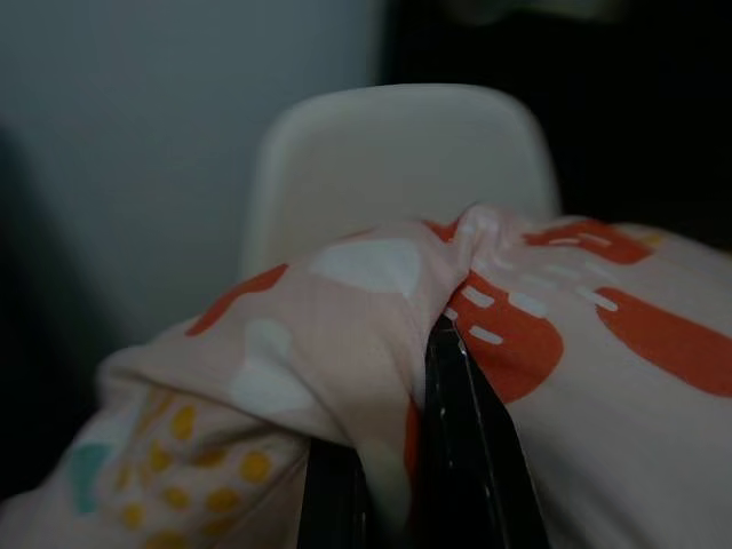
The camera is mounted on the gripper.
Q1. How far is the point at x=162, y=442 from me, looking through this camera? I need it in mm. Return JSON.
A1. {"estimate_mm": 87}

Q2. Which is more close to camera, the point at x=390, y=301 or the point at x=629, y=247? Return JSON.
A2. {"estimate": "point at x=390, y=301"}

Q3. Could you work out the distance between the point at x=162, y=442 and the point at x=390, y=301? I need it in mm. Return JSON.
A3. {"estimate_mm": 50}

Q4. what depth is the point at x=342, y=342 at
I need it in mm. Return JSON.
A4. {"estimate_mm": 79}

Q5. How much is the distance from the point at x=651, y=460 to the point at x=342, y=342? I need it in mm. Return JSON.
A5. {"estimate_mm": 56}

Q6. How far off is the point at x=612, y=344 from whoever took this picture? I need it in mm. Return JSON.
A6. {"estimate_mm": 99}

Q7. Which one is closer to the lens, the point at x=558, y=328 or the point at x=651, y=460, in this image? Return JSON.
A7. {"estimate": "point at x=651, y=460"}

